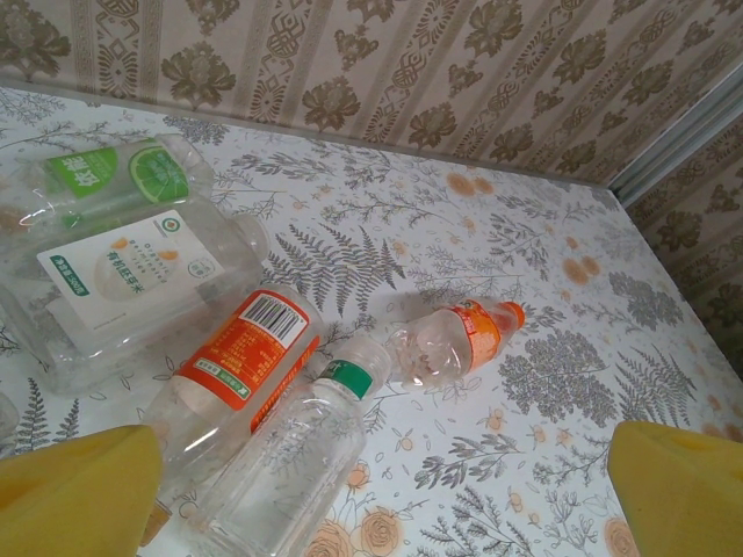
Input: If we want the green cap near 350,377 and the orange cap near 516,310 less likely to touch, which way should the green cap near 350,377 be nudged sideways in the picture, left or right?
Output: Left.
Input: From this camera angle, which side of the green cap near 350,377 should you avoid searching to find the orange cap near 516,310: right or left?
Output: Left.
